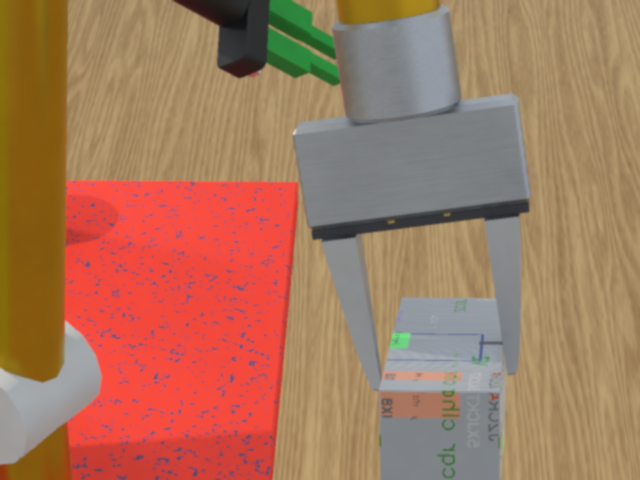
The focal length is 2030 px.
Query: closer to camera: the spot at <50, 180> or the box at <443, 392>?
Result: box at <443, 392>
Query: Estimate how far the spot at <29, 84> lies from the box at <443, 392> in the physical scene. [feet]
Result: 1.2
Query: the spot at <357, 60> vs the spot at <6, 357>, which is further away
Result: spot at <6, 357>
